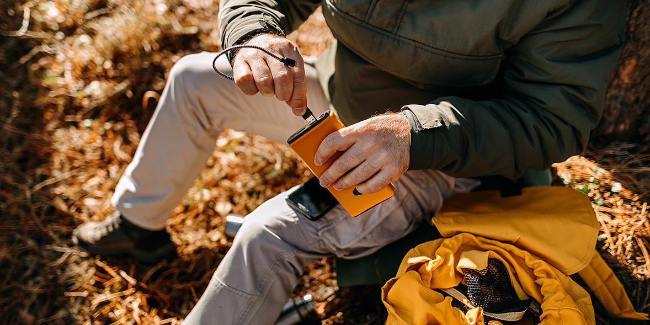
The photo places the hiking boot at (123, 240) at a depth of ninety-nine centimetres.
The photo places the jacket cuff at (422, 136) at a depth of sixty-five centimetres.
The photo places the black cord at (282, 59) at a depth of sixty-seven centimetres.
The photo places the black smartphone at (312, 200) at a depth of seventy-nine centimetres.
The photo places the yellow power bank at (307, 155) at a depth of sixty-six centimetres.
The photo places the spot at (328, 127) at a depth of sixty-four centimetres.
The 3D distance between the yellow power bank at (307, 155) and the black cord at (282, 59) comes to fifteen centimetres.
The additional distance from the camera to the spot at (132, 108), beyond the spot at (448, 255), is sixty-six centimetres.
